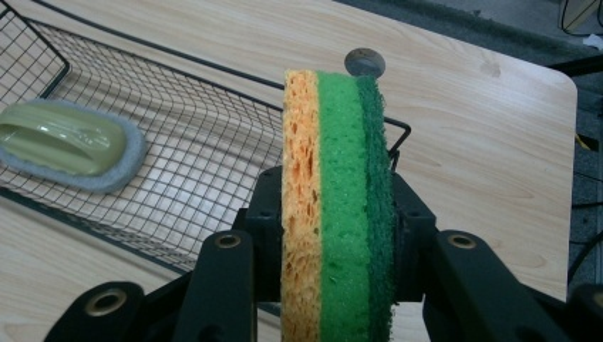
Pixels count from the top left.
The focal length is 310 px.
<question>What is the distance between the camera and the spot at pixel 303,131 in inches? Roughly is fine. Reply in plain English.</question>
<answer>Measured from the camera, the spot at pixel 303,131 is 3 inches away.</answer>
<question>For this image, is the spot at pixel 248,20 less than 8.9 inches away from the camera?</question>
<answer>no</answer>
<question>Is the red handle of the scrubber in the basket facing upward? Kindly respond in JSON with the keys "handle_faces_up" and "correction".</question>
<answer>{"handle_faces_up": true, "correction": "The handle is green, not red."}</answer>
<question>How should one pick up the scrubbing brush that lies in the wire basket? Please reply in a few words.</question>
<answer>Grasp it by its handle.</answer>
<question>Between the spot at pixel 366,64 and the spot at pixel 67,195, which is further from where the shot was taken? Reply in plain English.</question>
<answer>Seen from the camera, of the spot at pixel 67,195 and the spot at pixel 366,64 the further one is the spot at pixel 366,64.</answer>
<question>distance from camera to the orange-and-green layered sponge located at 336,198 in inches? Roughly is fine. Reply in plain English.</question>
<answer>Judging by eye, the orange-and-green layered sponge located at 336,198 is 3 inches from the camera.</answer>
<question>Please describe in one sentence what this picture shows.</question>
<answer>A black gripper holds a layered orange and green sponge above a light wooden table, on which a black wire basket contains a grey scrubber with a green handle.</answer>
